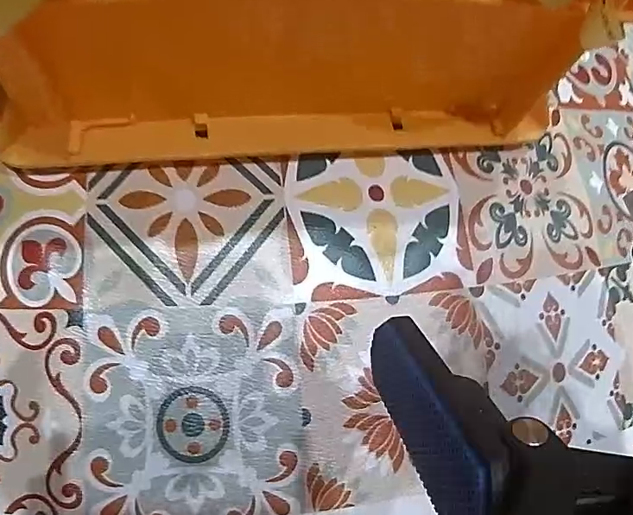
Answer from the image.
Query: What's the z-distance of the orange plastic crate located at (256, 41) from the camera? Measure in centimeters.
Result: It's roughly 17.4 cm from the lens.
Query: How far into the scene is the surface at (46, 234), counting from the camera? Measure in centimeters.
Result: Roughly 21.5 cm from the viewpoint.
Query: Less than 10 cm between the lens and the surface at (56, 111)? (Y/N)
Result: N
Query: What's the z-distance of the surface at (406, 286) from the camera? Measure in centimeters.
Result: 24.8 cm or so.
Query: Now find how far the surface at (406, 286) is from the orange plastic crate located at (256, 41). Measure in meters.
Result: Somewhere around 0.131 m.
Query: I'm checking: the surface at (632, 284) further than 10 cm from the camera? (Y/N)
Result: Y
